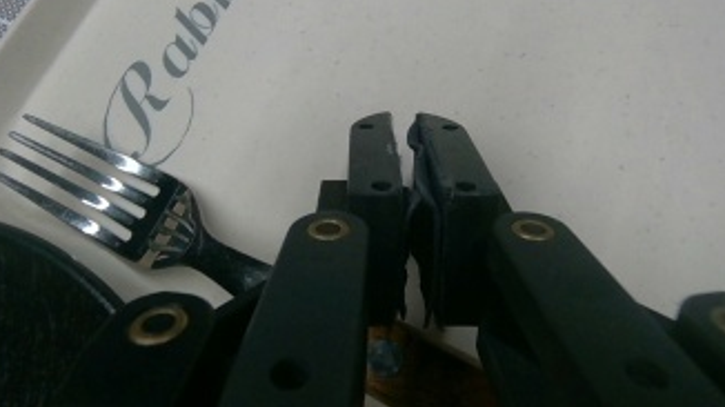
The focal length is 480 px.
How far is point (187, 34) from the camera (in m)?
0.14
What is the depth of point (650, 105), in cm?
10.7
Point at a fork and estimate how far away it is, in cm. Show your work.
Pixel: (170, 241)
Opposite edges: (114, 249), (154, 168)
Span in pixels = √((154 - 114)² + (249 - 168)²) = 90 px
True span ≈ 2.3 cm
Distance from the camera = focal length × true span / span in pixels = 480 × 2.3 / 90 = 12.3 cm
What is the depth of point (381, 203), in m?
0.08
